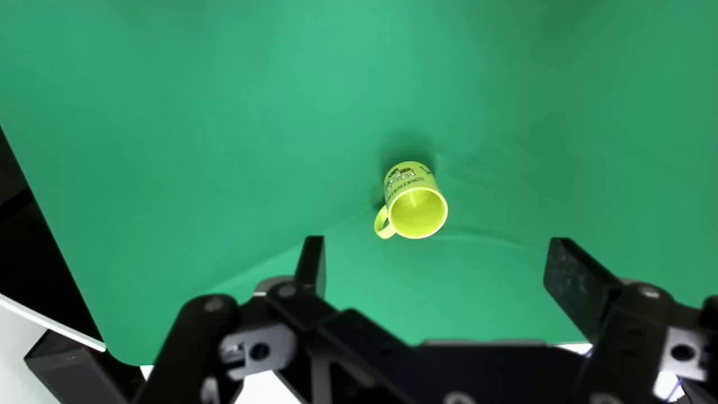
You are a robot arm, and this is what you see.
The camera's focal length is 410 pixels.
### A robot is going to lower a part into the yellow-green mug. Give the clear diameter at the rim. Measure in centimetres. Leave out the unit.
8.4

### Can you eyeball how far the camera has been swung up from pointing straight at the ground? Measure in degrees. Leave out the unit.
29

